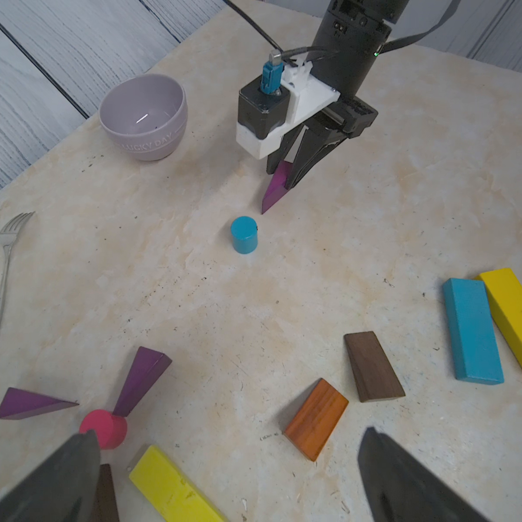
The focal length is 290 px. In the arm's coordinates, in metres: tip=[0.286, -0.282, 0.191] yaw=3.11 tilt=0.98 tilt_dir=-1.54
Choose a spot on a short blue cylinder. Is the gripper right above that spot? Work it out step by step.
Short blue cylinder: pixel (244, 235)
Where the gripper would land: (240, 446)
Gap right in the picture ≈ 0.012 m
Gap up in the picture ≈ 0.180 m
Picture right, in the arm's axes = (cos(yaw), sin(yaw)) = (cos(3.11), sin(3.11)) = (-1.000, 0.032)
Picture up, in the arm's axes = (-sin(yaw), cos(yaw)) = (-0.032, -1.000)
Move = gap right × picture right + gap up × picture up = 0.012 × (-1.000, 0.032) + 0.180 × (-0.032, -1.000) = (-0.018, -0.180) m
Goal = tip + move = (0.286, -0.282) + (-0.018, -0.180) = (0.268, -0.462) m
Length of the move = √((-0.018)² + (-0.180)²) = 0.181 m
Lined up (within 0.02 m)? 0.181 ≥ 0.02, so no
